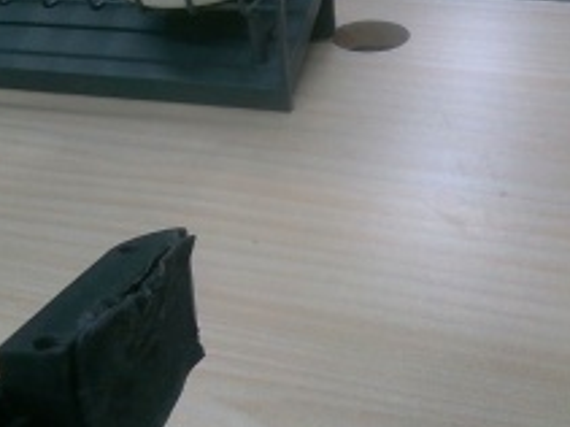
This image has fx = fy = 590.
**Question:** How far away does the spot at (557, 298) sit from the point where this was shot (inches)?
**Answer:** 7.6 in

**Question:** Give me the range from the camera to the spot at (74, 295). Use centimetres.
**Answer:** 7.8 cm

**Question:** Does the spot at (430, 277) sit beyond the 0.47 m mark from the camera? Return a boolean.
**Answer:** false

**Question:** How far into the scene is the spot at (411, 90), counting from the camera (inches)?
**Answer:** 12.5 in

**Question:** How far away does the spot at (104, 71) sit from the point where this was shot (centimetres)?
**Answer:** 32.7 cm

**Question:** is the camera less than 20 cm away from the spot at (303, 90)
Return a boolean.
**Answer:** false

